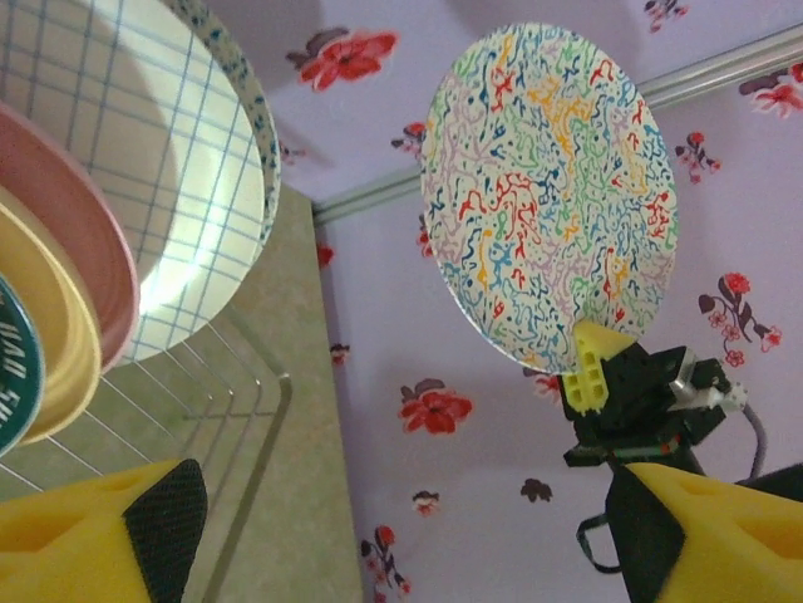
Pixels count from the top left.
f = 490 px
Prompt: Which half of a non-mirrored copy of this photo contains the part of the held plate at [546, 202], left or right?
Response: right

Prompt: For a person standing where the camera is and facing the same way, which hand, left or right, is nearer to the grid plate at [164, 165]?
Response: left

